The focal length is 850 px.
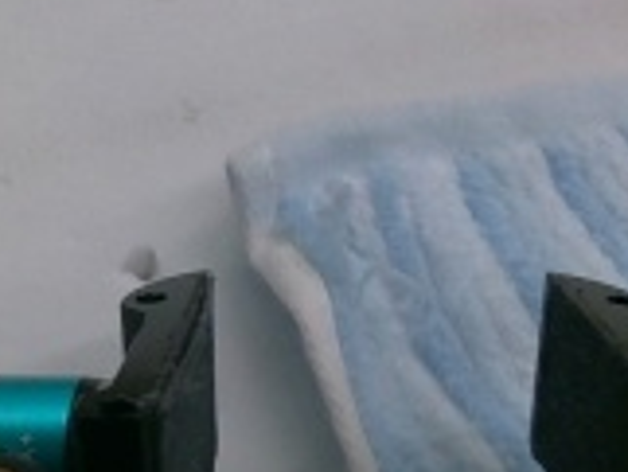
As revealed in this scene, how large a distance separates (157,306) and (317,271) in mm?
49

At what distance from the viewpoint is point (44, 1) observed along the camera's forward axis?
164 mm

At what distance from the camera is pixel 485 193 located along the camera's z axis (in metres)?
0.153

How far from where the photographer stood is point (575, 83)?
17.4cm

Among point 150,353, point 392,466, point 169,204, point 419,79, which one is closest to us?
point 150,353

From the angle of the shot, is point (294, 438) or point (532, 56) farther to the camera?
point (532, 56)

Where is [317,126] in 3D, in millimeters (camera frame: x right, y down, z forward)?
(1, -19, 156)

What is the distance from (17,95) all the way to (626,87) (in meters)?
0.118

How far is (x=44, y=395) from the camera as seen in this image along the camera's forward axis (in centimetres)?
7.7

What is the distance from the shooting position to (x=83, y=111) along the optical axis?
0.489 ft

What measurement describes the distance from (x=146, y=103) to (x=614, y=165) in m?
0.087

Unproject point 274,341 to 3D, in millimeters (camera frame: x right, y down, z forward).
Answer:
(-6, 16, 128)

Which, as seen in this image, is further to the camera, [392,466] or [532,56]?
[532,56]

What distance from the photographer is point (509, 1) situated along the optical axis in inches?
7.36

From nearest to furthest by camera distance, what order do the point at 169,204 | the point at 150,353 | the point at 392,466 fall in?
the point at 150,353 → the point at 392,466 → the point at 169,204

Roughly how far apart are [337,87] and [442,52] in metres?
0.026

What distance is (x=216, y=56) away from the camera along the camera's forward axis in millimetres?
162

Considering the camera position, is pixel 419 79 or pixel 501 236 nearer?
pixel 501 236

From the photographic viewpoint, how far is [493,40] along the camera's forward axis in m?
0.178

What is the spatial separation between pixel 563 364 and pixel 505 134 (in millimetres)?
75

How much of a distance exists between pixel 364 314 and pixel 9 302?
0.177 ft

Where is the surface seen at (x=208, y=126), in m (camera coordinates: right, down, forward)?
(-0.019, -0.019, 0.151)

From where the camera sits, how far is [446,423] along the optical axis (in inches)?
4.88
